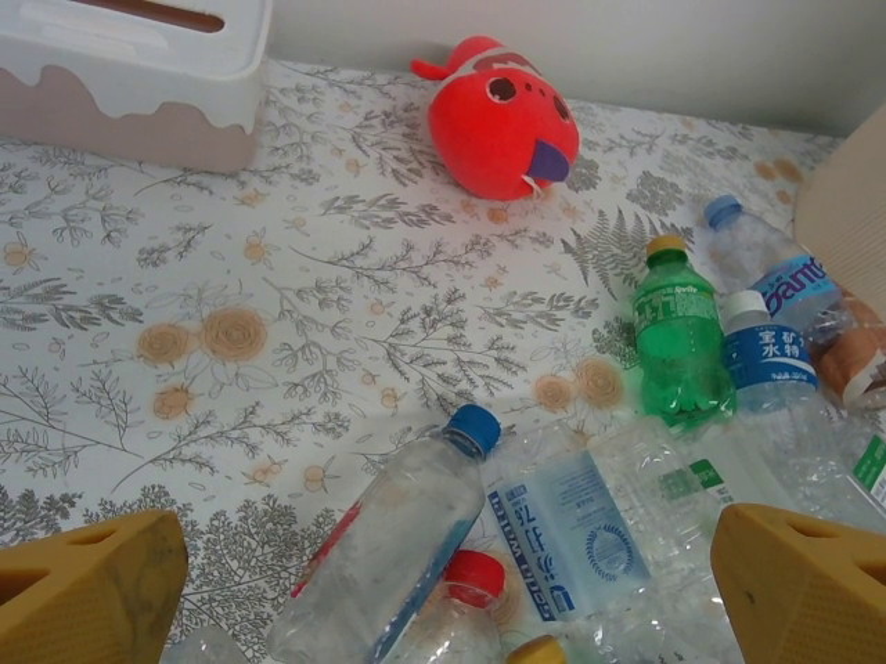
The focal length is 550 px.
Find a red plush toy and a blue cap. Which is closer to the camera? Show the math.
Red plush toy: at (503, 127), depth ≈ 39.1 cm
Blue cap: at (724, 208), depth ≈ 51.0 cm
Compare the depths: 39.1 < 51.0
Closer to the camera: red plush toy
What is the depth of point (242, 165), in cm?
40.0
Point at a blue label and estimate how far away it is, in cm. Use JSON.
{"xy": [762, 353], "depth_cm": 39.6}
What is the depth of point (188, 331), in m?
0.340
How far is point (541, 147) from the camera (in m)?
0.397
